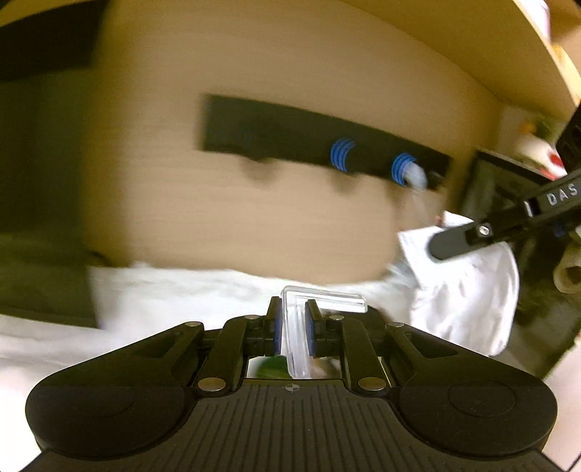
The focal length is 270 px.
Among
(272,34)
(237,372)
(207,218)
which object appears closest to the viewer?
(237,372)

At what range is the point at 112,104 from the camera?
0.304 m

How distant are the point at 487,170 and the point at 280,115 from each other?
16.19 inches

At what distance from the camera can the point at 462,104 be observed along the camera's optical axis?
0.446 m

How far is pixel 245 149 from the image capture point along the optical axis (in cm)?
38.2

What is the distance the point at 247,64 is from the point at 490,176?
1.570 ft

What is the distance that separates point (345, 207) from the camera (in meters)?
0.493

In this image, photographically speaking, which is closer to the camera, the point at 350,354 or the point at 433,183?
the point at 350,354

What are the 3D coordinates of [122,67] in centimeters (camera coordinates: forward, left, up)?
(28.2, 24.9, 25.6)

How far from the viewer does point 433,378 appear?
0.182ft

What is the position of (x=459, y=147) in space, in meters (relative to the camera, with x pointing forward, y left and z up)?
(0.494, -0.375, 0.207)

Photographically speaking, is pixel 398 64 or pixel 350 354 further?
pixel 398 64

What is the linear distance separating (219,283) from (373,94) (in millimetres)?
414

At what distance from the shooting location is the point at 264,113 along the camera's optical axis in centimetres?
36.0

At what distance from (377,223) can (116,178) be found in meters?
0.485

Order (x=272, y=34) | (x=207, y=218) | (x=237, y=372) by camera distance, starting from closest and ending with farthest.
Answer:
1. (x=237, y=372)
2. (x=272, y=34)
3. (x=207, y=218)

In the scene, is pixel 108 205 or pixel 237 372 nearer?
pixel 237 372

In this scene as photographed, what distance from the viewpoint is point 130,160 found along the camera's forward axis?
0.353 meters

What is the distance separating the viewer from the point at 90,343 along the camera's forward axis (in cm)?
30.3

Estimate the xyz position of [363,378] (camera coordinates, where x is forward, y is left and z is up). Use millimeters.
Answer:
(61, -18, -35)

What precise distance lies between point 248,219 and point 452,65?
520 mm

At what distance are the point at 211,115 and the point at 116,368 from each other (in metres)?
0.367

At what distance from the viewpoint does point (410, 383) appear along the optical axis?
56mm
